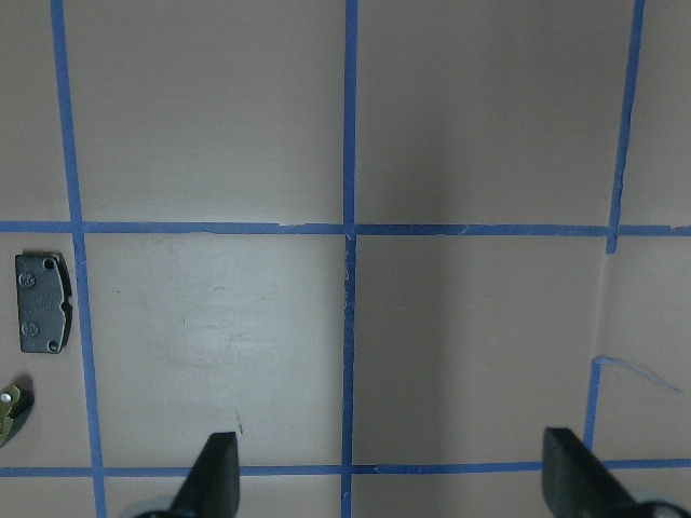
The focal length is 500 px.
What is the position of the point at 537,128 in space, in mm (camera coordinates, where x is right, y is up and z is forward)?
(165, 114, 440)

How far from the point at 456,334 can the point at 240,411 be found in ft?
0.72

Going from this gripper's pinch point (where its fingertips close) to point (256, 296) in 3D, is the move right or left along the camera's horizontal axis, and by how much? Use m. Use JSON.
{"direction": "left", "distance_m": 0.098}

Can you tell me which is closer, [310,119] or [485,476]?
[310,119]

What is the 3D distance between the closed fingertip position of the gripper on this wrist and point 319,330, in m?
0.31

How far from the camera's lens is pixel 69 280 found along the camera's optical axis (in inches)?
17.59

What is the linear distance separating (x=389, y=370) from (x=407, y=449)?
0.281 feet

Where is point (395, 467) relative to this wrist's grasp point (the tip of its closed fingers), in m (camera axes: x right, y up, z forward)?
(0.033, -0.151, 0.337)

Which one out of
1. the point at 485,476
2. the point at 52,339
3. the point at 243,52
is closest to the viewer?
the point at 243,52

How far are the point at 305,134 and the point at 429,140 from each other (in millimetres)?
109

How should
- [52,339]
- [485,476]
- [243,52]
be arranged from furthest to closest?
[485,476], [52,339], [243,52]

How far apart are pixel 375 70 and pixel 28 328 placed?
381 mm

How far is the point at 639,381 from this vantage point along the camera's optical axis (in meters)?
0.49

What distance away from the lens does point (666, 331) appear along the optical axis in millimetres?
483

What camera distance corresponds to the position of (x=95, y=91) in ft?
1.37

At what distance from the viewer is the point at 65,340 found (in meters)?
0.45

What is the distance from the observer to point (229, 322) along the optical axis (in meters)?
0.46

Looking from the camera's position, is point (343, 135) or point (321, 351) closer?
point (343, 135)

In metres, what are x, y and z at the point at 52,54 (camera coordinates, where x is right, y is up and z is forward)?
(-0.247, 0.169, 0.412)

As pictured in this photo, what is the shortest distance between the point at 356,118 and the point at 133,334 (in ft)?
0.93

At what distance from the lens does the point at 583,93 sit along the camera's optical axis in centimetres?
43.6

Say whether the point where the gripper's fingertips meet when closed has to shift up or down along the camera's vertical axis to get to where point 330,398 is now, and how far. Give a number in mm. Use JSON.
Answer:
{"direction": "down", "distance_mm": 77}

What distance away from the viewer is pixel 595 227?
460 mm

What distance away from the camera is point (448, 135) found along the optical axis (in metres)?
0.44

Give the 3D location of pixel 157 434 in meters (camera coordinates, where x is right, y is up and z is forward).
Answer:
(-0.186, -0.170, 0.480)

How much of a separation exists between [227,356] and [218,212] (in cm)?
13.6

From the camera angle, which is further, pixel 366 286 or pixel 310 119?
pixel 366 286
